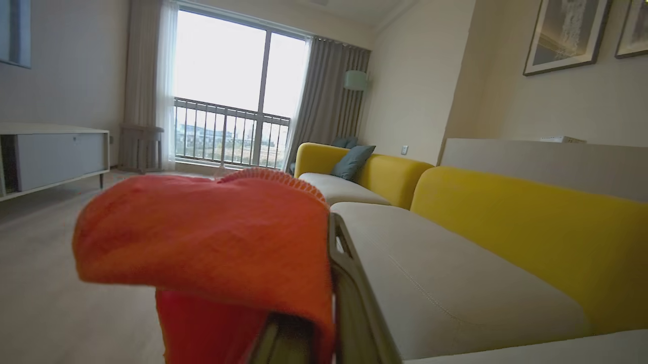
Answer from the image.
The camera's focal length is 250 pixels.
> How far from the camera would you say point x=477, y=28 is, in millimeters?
Around 1900 mm
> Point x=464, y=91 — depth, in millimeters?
Around 1924 mm
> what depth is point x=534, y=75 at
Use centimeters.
Around 164.3 cm
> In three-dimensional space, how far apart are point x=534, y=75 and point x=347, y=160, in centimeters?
Around 159.4 cm
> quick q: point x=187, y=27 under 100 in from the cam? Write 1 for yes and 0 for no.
0
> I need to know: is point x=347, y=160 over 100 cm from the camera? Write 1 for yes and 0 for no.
1
